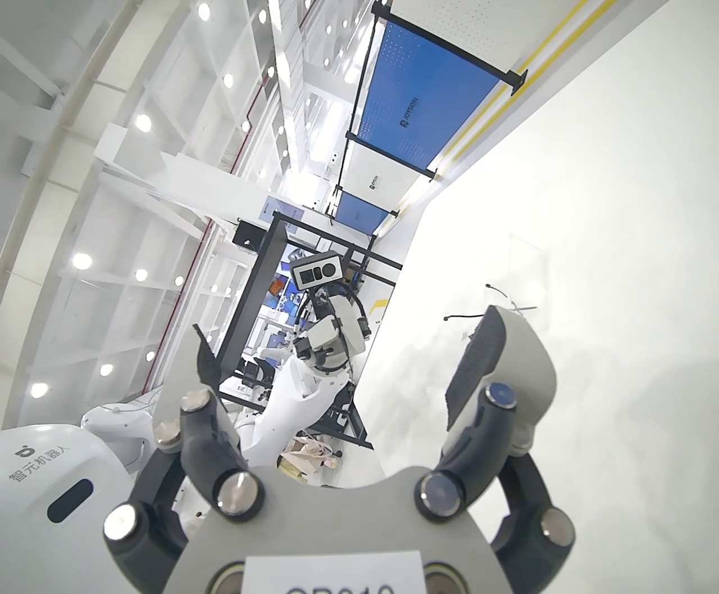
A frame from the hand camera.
Operator: How far are pixel (x=292, y=170) and pixel (x=531, y=155) from each other in centimetres? Digits only.
Robot: 597
Operator: Of pixel (x=159, y=364) and pixel (x=500, y=505), which has the smaller depth?
Robot: pixel (x=500, y=505)
Operator: Need to know if pixel (x=618, y=382) is further from the camera than pixel (x=292, y=170). Write 1 for yes and 0 for no.
Robot: 0
Operator: Distance of pixel (x=175, y=48) from the lens in centimetres? Digits only.
Robot: 332
Operator: What's the distance from my viewpoint to pixel (x=531, y=155) in centimetres? Digits only.
Robot: 36
Operator: camera to pixel (x=279, y=201) distance pls
Give it in centimetres. Digits only.
Robot: 317
